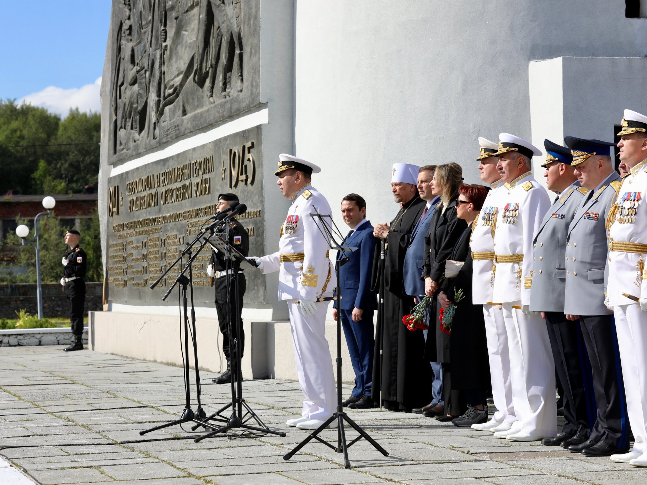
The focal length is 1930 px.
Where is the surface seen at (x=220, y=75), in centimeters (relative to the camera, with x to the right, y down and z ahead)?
(-135, -218, 2531)

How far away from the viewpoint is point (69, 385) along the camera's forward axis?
2137 cm

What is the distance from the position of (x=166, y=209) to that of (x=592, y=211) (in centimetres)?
1726

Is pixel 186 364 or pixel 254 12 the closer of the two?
pixel 186 364

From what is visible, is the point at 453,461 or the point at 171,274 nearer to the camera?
the point at 453,461

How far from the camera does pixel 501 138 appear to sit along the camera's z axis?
13.9 m

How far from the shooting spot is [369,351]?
17.6 meters

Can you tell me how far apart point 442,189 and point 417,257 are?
0.68 m

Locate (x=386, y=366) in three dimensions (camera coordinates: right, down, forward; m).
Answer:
(0.53, 1.05, 16.41)

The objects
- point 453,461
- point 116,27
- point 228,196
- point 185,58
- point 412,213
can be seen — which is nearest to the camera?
point 453,461

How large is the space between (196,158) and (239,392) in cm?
1326

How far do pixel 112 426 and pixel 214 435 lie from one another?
5.18 feet

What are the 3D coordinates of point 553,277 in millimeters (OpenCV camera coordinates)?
(1483, 227, 12489)

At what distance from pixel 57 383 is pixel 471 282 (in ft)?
26.8

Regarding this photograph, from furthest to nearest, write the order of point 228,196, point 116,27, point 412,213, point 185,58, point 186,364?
point 116,27
point 185,58
point 228,196
point 412,213
point 186,364

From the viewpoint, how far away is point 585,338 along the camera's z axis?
1216 centimetres

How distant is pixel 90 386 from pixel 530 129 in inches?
229

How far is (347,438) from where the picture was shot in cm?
1338

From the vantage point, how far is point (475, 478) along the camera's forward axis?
1034 cm

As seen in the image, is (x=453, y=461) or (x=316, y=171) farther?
(x=316, y=171)

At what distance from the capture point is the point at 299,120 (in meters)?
22.7

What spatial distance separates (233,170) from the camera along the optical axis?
79.7 feet

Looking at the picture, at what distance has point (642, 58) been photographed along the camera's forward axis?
60.5 feet
